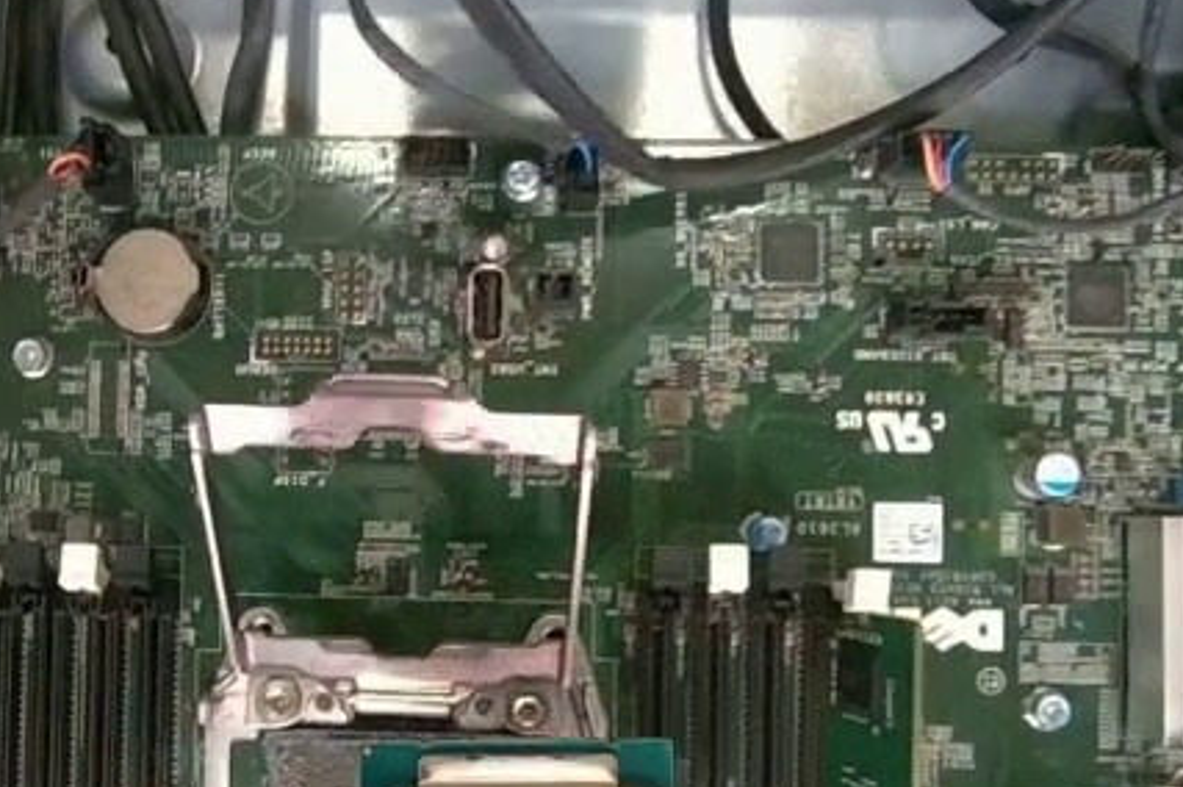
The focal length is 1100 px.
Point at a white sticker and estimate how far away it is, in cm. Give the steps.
Position in the image: (904, 527)
Endpoints: (874, 532), (943, 532)
Span in pixels = 943 - 874 = 69 px
Real span ≈ 1.3 cm
Depth = focal length * real span / span in pixels = 1100 * 1.3 / 69 = 20.7 cm
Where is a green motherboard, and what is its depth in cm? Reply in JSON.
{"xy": [826, 372], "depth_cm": 20.9}
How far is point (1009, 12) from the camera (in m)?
0.198
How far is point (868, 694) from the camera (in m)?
0.185
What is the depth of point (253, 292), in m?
0.213
